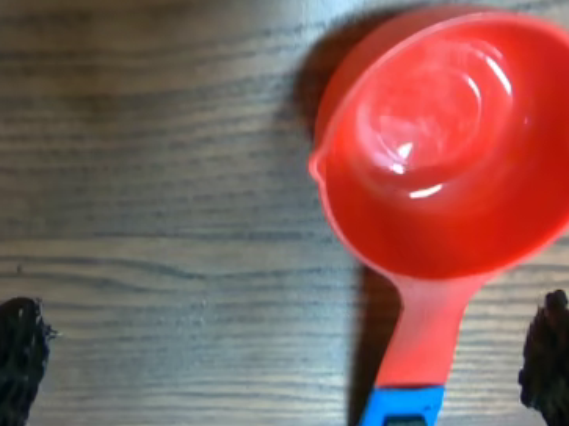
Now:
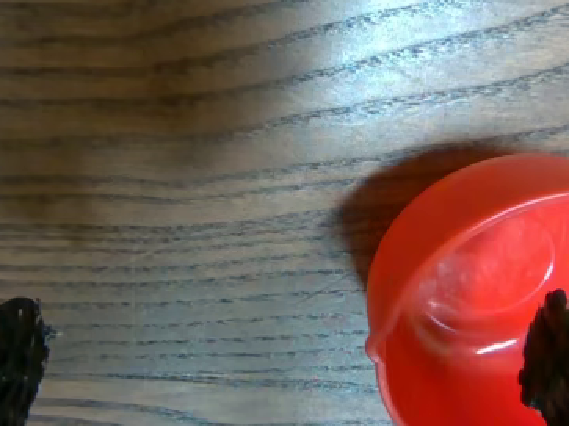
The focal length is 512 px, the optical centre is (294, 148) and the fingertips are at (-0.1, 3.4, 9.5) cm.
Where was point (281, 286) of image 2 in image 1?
[242, 146]
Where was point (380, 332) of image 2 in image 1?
[318, 151]
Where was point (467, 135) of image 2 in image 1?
[402, 0]
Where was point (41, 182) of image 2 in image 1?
[24, 57]
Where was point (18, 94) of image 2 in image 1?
out of view
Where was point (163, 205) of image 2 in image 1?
[134, 75]
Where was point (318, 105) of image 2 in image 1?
out of view
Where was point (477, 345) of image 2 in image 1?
[415, 187]
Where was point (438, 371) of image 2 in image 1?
[381, 210]
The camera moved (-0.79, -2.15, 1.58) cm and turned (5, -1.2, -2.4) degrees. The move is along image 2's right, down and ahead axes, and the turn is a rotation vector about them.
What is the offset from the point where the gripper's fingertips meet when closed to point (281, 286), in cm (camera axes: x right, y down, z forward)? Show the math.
Match in image 1: (242, 146)
Lens distortion: small
Without the rotation = (242, 146) rotated by (-5, 1.2, 2.4) degrees = (252, 189)
Disparity in y = 189 - 286 = -97 px
Pixels from centre = 189 - 148 = 41 px
Depth = (focal length * move down - pixels from centre * move ahead) / disparity = (512 * (-2.15) - 41 * 1.58) / (-97) = (-1100.8 - 64.78) / (-97) = -1165.58 / (-97) = 12.0 cm
Right of the camera = (x - centre x) * depth / focal length = (281 - 294) * 12.0 / 512 = -0.3 cm
Down from the camera = (y - centre y) * depth / focal length = (286 - 148) * 12.0 / 512 = 3.2 cm
From the fingertips = (right, down, depth) - fingertips = (-0.3, 3.2, 12.0) - (-0.1, 3.4, 9.5) = (-0.2, -0.2, 2.5) cm
Between the fingers? no
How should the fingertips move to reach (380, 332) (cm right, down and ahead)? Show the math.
Match in image 1: (318, 151)
Lens distortion: small
Without the rotation = (318, 151) rotated by (-5, 1.2, 2.4) degrees = (328, 197)
Disparity in y = 197 - 332 = -135 px
Pixels from centre = 197 - 148 = 49 px
Depth = (focal length * move down - pixels from centre * move ahead) / disparity = (512 * (-2.15) - 49 * 1.58) / (-135) = (-1100.8 - 77.42) / (-135) = -1178.22 / (-135) = 8.7 cm
Right of the camera = (x - centre x) * depth / focal length = (380 - 294) * 8.7 / 512 = 1.5 cm
Down from the camera = (y - centre y) * depth / focal length = (332 - 148) * 8.7 / 512 = 3.1 cm
From the fingertips = (right, down, depth) - fingertips = (1.5, 3.1, 8.7) - (-0.1, 3.4, 9.5) = (1.6, -0.3, -0.8) cm
Between the fingers? yes
